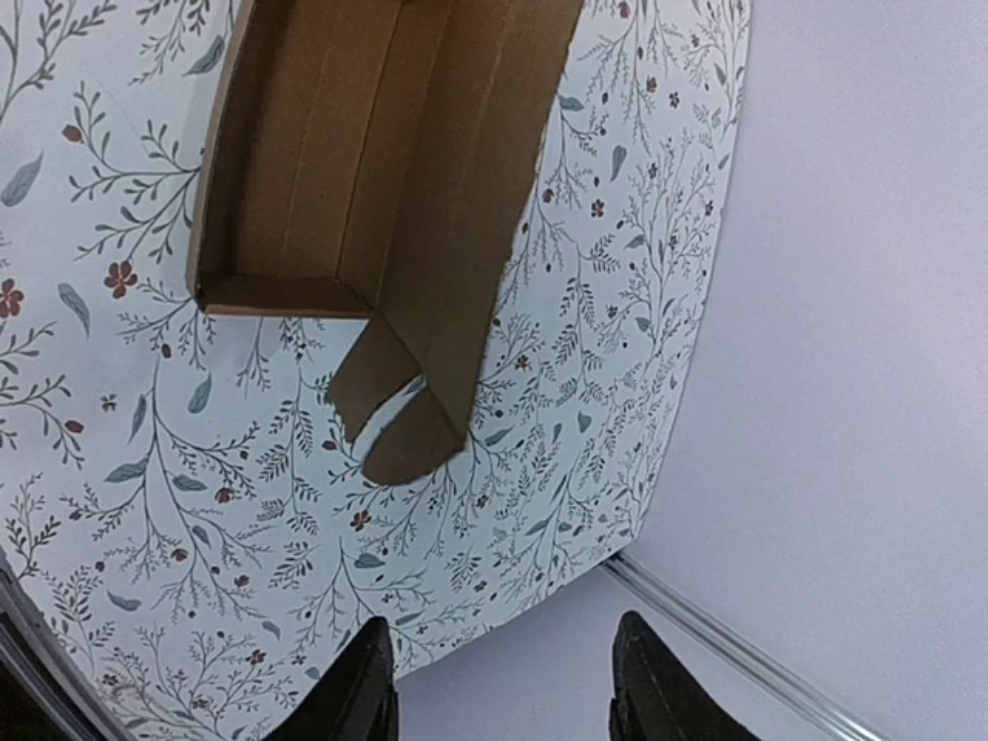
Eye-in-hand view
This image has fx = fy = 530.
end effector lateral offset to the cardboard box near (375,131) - Left 6.7 centimetres
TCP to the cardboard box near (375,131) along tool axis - 23.6 centimetres
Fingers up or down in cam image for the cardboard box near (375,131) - Up
